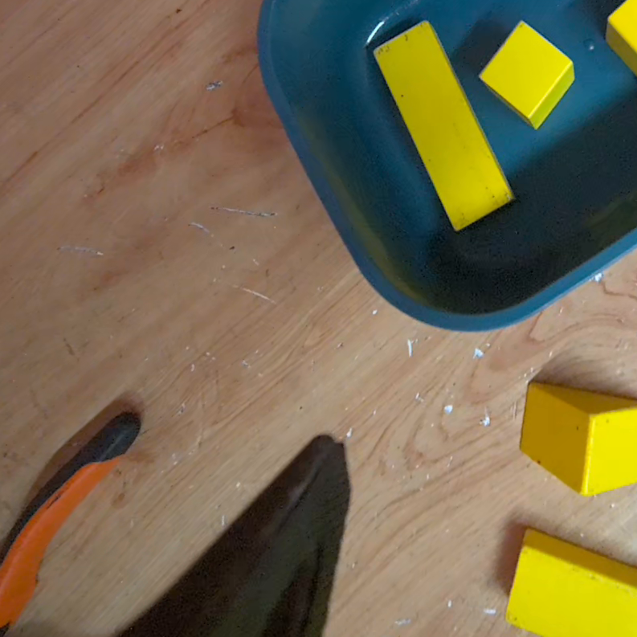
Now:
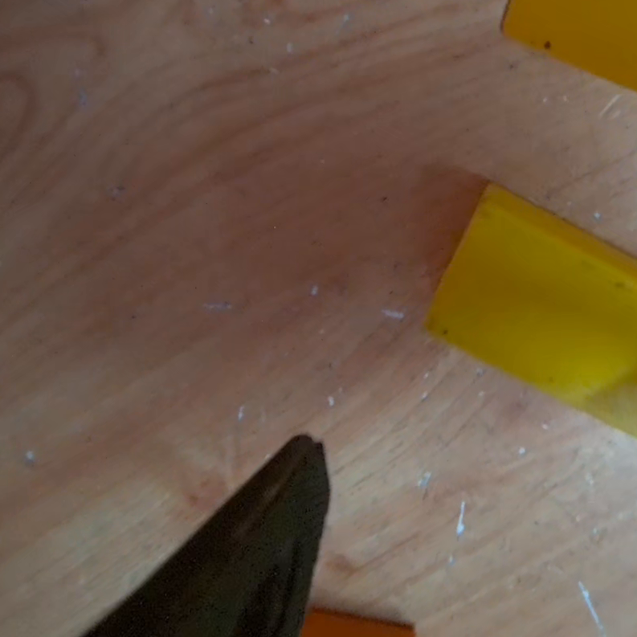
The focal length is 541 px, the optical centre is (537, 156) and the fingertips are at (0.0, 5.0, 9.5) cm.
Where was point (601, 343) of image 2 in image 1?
[591, 615]
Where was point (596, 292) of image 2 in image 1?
[583, 585]
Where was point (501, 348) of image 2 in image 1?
[545, 625]
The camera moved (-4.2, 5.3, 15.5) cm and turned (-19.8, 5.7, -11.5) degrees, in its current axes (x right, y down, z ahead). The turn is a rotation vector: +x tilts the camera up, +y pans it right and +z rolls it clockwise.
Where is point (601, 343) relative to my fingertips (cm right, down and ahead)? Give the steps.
In image 1: (591, 615)
Lens distortion: small
Without the rotation = (591, 615) rotated by (19.8, -5.7, 11.5) degrees = (473, 356)
Shift in x = 473 − 601 = -128 px
Pixels from centre = 473 − 537 = -64 px
Depth = (focal length × move right − pixels from centre × move ahead) ÷ shift = (541 × (-4.2) − (-64) × 15.5) ÷ (-128) = (-2272.2 − (-992)) ÷ (-128) = -1280.2 ÷ (-128) = 10.0 cm
Right of the camera ≈ 1.2 cm
Down from the camera ≈ 3.2 cm
From the fingertips = (right, down, depth) − fingertips = (1.2, 3.2, 10.0) − (0.0, 5.0, 9.5) = (1.2, -1.8, 0.5) cm
Between the fingers? maybe
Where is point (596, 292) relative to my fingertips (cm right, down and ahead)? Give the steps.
In image 1: (583, 585)
Lens distortion: small
Without the rotation = (583, 585) rotated by (19.8, -5.7, 11.5) degrees = (471, 335)
Shift in x = 471 − 596 = -125 px
Pixels from centre = 471 − 537 = -66 px
Depth = (focal length × move right − pixels from centre × move ahead) ÷ shift = (541 × (-4.2) − (-66) × 15.5) ÷ (-125) = (-2272.2 − (-1023)) ÷ (-125) = -1249.2 ÷ (-125) = 10.0 cm
Right of the camera = (x − centre x) × depth ÷ focal length = (596 − 537) × 10.0 ÷ 541 = 1.1 cm
Down from the camera = (y − centre y) × depth ÷ focal length = (292 − 156) × 10.0 ÷ 541 = 2.5 cm
From the fingertips = (right, down, depth) − fingertips = (1.1, 2.5, 10.0) − (0.0, 5.0, 9.5) = (1.1, -2.5, 0.5) cm
Between the fingers? no
